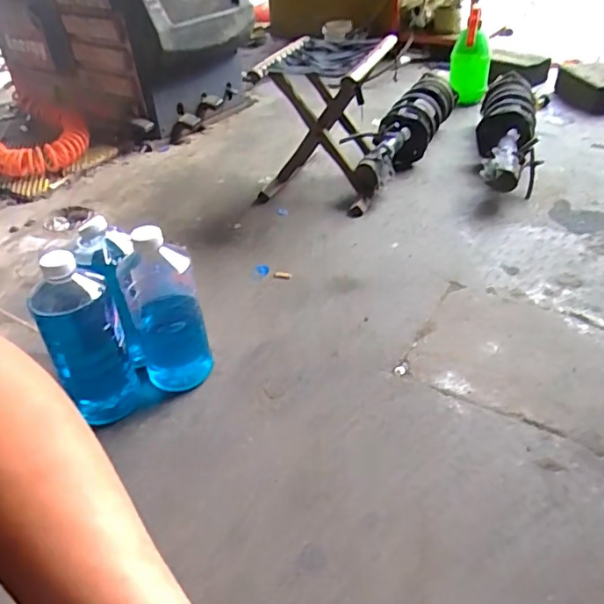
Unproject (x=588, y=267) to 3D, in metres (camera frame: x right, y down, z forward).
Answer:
(0.551, -0.067, 1.012)

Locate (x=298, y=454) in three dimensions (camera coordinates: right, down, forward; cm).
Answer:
(-0.5, 20.1, 69.5)

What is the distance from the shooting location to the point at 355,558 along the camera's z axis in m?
0.583

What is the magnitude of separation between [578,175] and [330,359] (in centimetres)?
90.2

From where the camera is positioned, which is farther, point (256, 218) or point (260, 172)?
point (260, 172)

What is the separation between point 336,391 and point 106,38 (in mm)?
1103

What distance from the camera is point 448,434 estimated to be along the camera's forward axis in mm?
718

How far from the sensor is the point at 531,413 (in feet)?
2.409

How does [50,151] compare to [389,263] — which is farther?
[50,151]

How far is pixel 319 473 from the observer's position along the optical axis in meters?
0.671

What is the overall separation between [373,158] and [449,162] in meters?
0.323

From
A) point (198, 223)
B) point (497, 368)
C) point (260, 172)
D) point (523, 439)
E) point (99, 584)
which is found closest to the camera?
point (99, 584)

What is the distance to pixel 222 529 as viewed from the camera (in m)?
0.622

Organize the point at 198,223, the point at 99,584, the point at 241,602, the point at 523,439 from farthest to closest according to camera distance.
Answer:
the point at 198,223 > the point at 523,439 > the point at 241,602 > the point at 99,584

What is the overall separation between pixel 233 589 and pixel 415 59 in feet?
6.439

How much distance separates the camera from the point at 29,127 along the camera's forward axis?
64.61 inches

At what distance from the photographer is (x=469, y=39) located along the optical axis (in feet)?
5.292

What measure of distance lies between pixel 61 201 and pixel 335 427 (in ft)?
3.186

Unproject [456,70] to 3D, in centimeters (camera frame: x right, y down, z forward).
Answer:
(48.7, -72.7, 165.9)

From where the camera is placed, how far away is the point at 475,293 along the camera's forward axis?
3.143ft

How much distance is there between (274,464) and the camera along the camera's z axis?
0.684 metres

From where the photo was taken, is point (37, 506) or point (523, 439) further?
point (523, 439)

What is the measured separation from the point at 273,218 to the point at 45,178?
0.623m
